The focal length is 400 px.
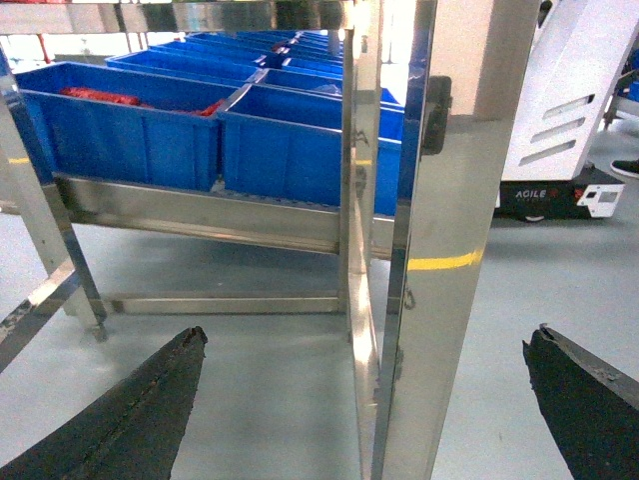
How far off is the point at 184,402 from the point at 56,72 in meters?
1.21

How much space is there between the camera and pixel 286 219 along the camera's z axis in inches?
34.25

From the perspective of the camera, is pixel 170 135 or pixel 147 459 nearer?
pixel 147 459

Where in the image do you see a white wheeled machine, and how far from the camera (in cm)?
(569, 111), 122.3 cm

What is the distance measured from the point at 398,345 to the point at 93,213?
0.85 m

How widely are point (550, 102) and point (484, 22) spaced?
128.8 cm

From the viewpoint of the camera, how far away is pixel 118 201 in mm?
848

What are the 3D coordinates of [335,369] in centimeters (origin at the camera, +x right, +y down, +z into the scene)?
(2.2, 25.2, 83.7)

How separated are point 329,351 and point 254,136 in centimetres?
48.6

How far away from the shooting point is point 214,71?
1428 mm

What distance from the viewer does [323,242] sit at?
2.941 feet

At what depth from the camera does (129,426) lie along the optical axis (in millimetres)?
73

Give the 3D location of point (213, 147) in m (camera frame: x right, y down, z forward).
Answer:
(-0.238, -0.215, 0.847)

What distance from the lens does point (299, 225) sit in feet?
2.88

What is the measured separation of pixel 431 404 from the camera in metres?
0.25

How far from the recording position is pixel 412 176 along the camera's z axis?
0.18 meters

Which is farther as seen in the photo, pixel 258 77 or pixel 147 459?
pixel 258 77

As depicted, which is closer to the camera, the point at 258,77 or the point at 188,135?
the point at 188,135
